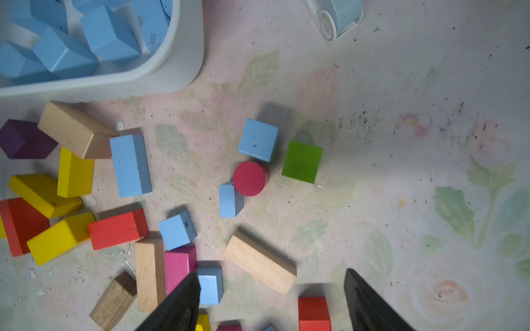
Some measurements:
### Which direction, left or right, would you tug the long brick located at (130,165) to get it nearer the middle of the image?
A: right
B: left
A

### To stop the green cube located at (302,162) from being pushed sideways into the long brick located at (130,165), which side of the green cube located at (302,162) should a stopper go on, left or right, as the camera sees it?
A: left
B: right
A

